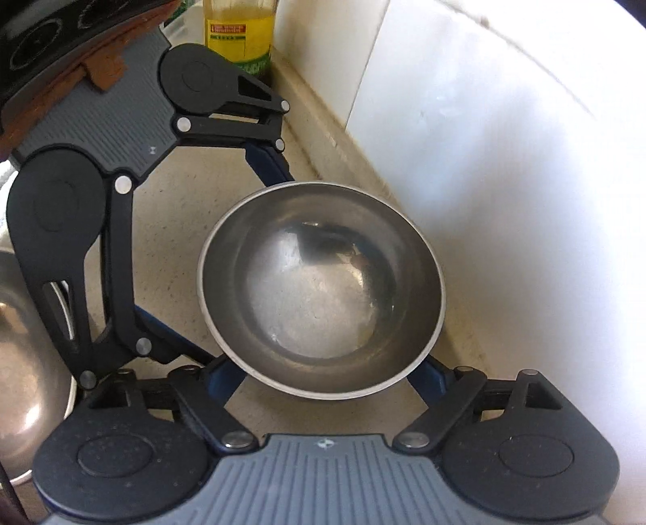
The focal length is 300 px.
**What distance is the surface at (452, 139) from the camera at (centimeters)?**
12.9

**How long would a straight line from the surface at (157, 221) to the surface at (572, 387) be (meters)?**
0.294

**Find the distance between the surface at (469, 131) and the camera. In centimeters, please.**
11.9

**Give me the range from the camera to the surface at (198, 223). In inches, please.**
8.3

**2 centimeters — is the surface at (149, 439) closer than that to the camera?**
nope

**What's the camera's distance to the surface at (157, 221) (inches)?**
8.1

